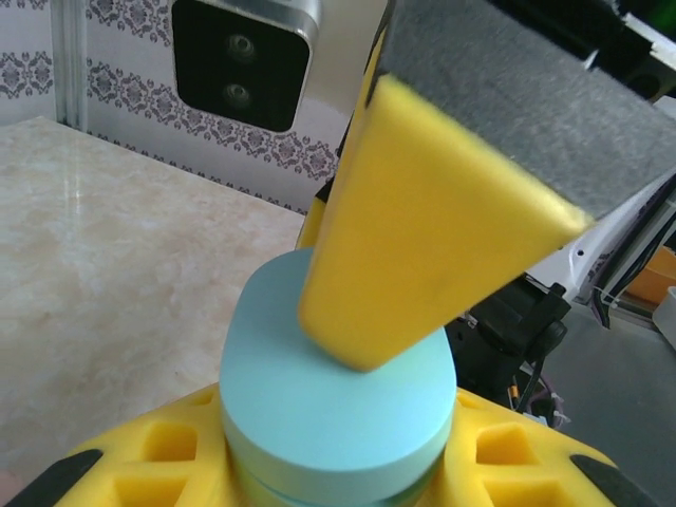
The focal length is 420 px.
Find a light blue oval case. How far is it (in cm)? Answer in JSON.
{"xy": [327, 433], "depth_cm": 5.9}
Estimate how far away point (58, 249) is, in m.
0.462
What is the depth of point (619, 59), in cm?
9.9
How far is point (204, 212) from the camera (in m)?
0.620
